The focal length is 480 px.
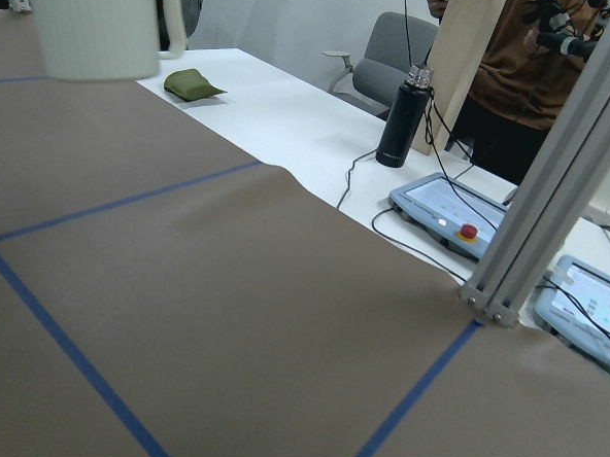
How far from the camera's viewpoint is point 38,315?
16.46 inches

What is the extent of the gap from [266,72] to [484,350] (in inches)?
47.92

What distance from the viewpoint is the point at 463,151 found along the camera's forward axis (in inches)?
58.79

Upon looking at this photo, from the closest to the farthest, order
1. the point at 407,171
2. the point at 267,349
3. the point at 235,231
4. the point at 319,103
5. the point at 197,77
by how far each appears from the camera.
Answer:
the point at 267,349 → the point at 235,231 → the point at 407,171 → the point at 197,77 → the point at 319,103

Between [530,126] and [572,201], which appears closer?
[572,201]

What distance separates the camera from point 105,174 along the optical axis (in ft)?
2.066

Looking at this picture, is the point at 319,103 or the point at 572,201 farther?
the point at 319,103

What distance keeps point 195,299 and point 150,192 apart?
204 mm

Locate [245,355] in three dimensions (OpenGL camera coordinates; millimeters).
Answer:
(-54, -116, -433)

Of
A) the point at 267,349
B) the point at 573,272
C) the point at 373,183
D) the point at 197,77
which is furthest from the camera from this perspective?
the point at 197,77

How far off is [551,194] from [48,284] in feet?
1.620

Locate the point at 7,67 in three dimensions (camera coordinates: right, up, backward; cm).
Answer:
(-53.1, 28.8, -84.6)

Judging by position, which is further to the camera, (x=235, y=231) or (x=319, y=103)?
(x=319, y=103)

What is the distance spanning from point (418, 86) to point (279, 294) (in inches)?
27.29

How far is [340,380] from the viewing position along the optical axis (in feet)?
1.423

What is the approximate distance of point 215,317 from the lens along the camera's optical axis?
0.463 m

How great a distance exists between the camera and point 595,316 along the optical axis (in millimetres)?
743

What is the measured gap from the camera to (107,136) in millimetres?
719

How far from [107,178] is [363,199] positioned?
1.648 feet

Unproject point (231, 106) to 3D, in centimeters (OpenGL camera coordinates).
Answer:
(-18.6, 30.9, -120.4)

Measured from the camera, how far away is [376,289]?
21.84 inches

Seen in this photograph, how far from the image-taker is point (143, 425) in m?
0.357

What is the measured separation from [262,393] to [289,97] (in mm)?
1090
